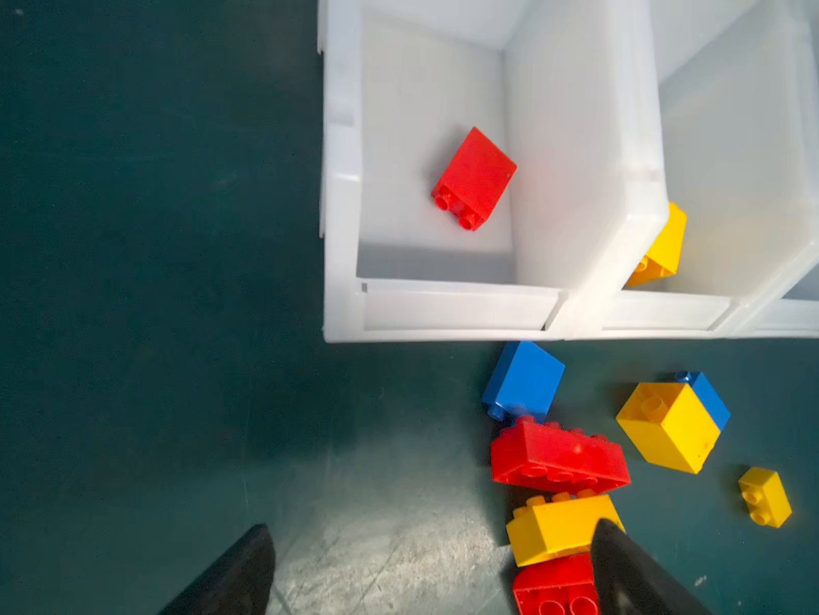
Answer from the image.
Straight-line check: does the yellow lego near (x=762, y=490) lie within 20 cm of the fingertips? Answer: Nope.
Hey, the gripper's getting a bit close to the blue lego near (x=524, y=383) — which way should it scoot sideways to line up? Answer: right
